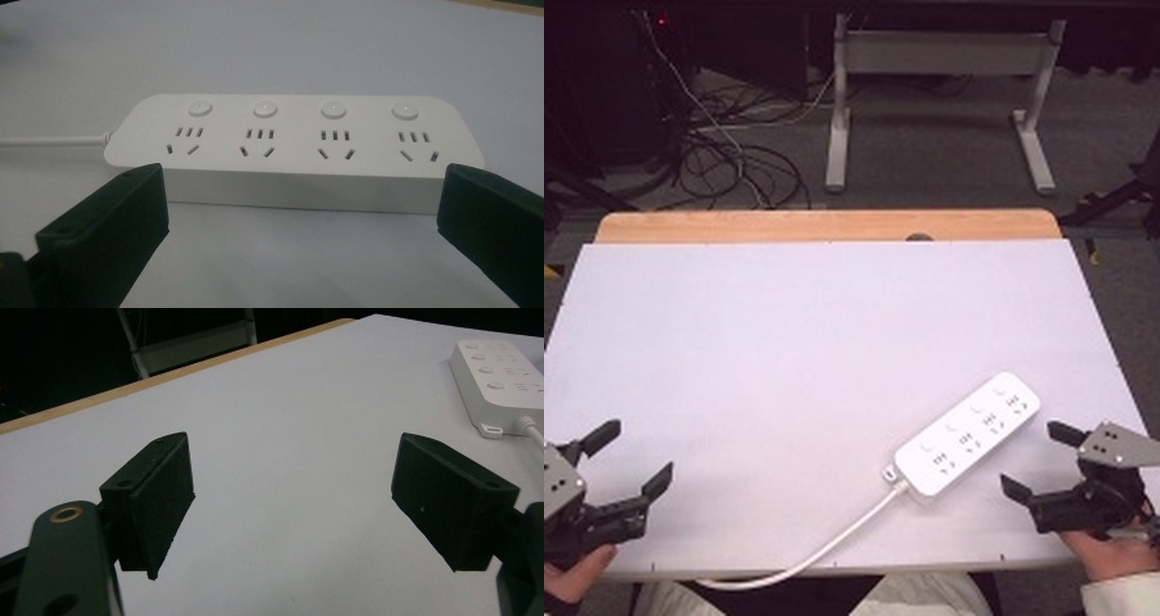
[request] which is deeper pixel (396, 125) or pixel (134, 197)
Reply in plain English.
[reply] Out of pixel (396, 125) and pixel (134, 197), the one further from the camera is pixel (396, 125).
[request] So how far away from us is the strip at (295, 150) in this picture in centimeters? Reply in plain English.
[reply] Seen from the camera, the strip at (295, 150) lies at a depth of 14.7 cm.
[request] Which is farther away in this picture, pixel (313, 176) or pixel (511, 91)? Reply in plain English.
[reply] Looking at pixel (313, 176) and pixel (511, 91), the one further back is pixel (511, 91).
[request] What's the camera's distance to pixel (188, 291) in centimeters? Reply in plain English.
[reply] The range from the camera to pixel (188, 291) is 12.9 cm.
[request] Distance of pixel (134, 197) relative to the strip at (295, 150) in centimeters? Reply in plain English.
[reply] The actual distance between the strip at (295, 150) and pixel (134, 197) is close to 9.1 cm.
[request] Range to pixel (403, 131) in centimeters? Reply in plain English.
[reply] Pixel (403, 131) sits 15.3 cm from the camera.
